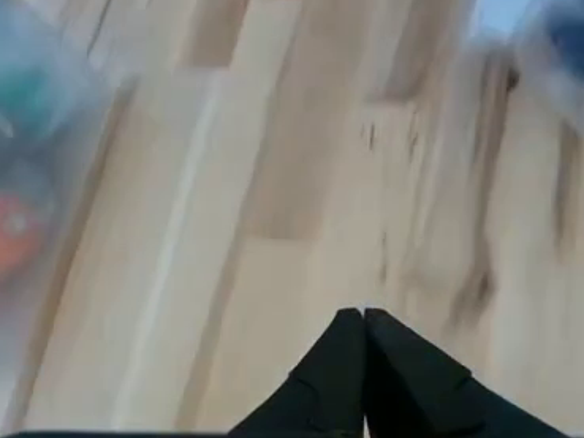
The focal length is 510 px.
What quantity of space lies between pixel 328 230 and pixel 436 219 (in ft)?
0.18

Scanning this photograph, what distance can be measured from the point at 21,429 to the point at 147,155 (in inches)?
7.09

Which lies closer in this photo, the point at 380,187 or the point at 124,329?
the point at 380,187

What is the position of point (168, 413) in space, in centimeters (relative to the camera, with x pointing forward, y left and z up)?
(26.1, 6.4, -10.1)

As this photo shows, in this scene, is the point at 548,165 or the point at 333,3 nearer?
the point at 548,165

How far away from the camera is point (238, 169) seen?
0.30 metres

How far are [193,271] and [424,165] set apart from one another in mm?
137

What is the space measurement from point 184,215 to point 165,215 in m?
0.01

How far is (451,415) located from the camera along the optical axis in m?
0.06

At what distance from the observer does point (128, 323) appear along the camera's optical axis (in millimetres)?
292

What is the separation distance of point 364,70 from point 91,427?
0.25 metres

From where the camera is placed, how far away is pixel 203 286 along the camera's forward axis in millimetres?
281

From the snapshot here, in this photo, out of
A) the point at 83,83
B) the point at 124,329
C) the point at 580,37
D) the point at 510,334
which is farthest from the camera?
the point at 83,83

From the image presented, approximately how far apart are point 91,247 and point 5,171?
0.07 m

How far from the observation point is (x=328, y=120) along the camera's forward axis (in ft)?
0.94

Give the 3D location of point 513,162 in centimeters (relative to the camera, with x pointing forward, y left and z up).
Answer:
(24.0, -10.4, 2.7)

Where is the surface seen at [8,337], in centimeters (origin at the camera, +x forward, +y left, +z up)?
(32.3, 18.0, -7.6)

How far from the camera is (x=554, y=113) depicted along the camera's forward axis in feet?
0.79

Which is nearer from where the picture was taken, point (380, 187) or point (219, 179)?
point (380, 187)

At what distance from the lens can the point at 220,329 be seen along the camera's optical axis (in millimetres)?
267

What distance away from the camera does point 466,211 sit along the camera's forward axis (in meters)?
0.24

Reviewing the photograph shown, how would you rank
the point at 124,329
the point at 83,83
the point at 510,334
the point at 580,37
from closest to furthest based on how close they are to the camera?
the point at 510,334
the point at 580,37
the point at 124,329
the point at 83,83

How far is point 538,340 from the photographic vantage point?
0.685 feet
